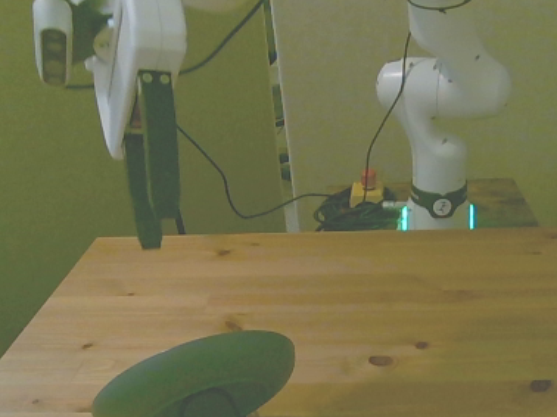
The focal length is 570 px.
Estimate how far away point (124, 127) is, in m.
0.483
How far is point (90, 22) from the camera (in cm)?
43.9
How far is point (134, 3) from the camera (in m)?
0.360
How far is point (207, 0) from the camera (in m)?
0.527
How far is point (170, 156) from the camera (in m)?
0.400
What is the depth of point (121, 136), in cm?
48.8
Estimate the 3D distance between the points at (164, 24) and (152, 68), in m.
0.039
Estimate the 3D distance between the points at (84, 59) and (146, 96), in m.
0.156
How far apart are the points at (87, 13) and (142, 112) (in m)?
0.116
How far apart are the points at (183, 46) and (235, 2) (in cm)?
19.7
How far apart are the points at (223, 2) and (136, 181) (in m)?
0.197
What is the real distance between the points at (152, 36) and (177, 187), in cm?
9.9
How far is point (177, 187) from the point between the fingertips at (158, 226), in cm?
5.1
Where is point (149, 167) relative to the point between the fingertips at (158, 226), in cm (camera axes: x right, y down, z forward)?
0.9, -3.7, -4.5
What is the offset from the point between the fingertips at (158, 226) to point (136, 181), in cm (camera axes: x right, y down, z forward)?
-3.1, -4.0, 3.6
